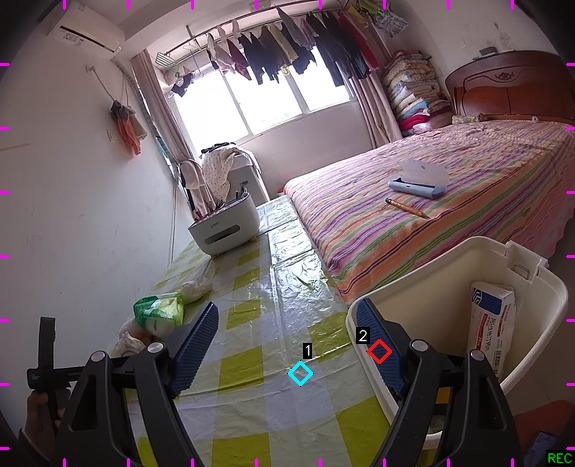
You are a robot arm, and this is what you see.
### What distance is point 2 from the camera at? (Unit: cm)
around 8.2 centimetres

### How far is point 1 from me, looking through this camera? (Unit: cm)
around 17.8 centimetres

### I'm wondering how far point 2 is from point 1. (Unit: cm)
around 12.4 centimetres

